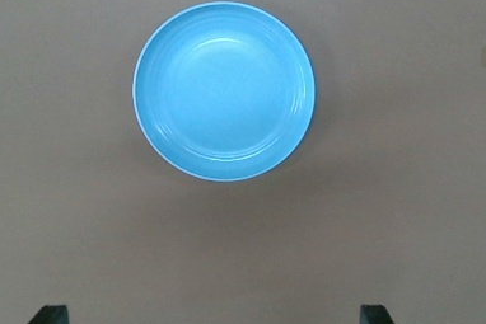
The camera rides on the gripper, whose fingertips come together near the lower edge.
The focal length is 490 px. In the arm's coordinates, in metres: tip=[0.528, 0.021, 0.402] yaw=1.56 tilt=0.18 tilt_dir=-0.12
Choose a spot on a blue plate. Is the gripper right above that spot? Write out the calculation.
Blue plate: pixel (224, 74)
Going straight down, the gripper lands at: (243, 92)
Error right in the picture ≈ -0.021 m
Error up in the picture ≈ 0.021 m
Picture right, in the arm's axes = (cos(yaw), sin(yaw)) = (cos(1.56), sin(1.56)) = (0.011, 1.000)
Picture up, in the arm's axes = (-sin(yaw), cos(yaw)) = (-1.000, 0.011)
Move = error right · picture right + error up · picture up = -0.021 · (0.011, 1.000) + 0.021 · (-1.000, 0.011) = (-0.021, -0.021) m
Goal = tip + move = (0.528, 0.021) + (-0.021, -0.021) = (0.507, 0.000) m
Length of the move = √((-0.021)² + (-0.021)²) = 0.030 m
Lined up (within 0.02 m)? 0.030 ≥ 0.02, so no
